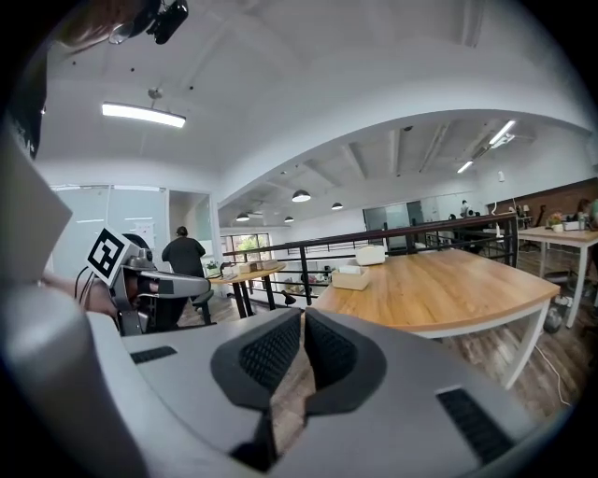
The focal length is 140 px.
1. Estimate the distance from the camera to the point at 198,152.
2.57m
2. Work out whether the point at 421,292 or the point at 281,150 is the more distant one.
The point at 281,150
3. Tell me whether the point at 376,212 is closer to the camera than the point at 396,144. Yes or no?
No
4. If I drew a straight line from the point at 426,175 to the point at 281,150, how long would it be?
6.44m
5. Next: the point at 426,175 or the point at 215,169, which is closer to the camera?
The point at 215,169
